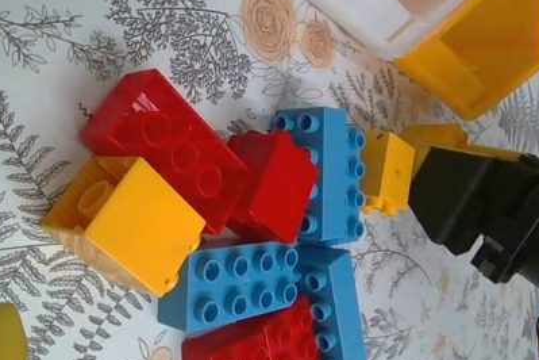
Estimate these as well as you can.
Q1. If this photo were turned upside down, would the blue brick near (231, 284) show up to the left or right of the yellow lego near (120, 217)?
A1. Left

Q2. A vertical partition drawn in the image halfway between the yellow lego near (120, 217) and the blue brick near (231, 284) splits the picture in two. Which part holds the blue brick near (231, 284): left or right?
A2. Right

